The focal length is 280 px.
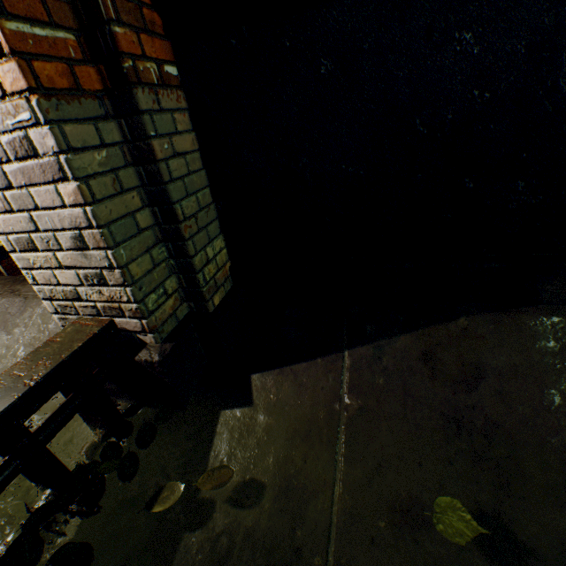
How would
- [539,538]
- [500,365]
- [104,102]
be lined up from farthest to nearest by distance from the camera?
[500,365] > [104,102] > [539,538]

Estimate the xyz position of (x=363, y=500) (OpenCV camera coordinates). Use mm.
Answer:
(315, 857, 1112)

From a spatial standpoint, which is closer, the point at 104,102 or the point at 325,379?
the point at 104,102

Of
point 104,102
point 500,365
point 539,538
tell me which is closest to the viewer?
point 539,538

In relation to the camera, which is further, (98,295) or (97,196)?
(98,295)

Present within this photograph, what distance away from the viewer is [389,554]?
982mm

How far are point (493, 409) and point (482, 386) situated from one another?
103 millimetres

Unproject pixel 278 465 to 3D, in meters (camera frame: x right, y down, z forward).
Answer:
(-0.02, 0.82, 1.26)

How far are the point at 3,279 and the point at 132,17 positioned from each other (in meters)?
3.20

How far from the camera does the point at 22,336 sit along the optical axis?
226cm

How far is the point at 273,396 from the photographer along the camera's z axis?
58.9 inches

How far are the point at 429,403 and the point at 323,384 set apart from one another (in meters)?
0.50

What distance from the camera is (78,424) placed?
1619 mm

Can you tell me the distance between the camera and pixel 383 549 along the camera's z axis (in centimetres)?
99

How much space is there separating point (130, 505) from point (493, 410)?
164cm

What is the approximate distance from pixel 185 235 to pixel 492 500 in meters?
1.67

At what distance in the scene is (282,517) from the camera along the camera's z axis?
112cm

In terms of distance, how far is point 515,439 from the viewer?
1158 millimetres

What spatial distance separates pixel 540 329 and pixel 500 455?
2.05ft

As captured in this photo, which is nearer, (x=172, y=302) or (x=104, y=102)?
(x=104, y=102)

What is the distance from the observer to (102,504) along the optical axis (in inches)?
49.8

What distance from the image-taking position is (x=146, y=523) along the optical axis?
1.18m

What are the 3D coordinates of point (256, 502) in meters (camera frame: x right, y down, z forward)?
(-0.11, 0.91, 1.17)
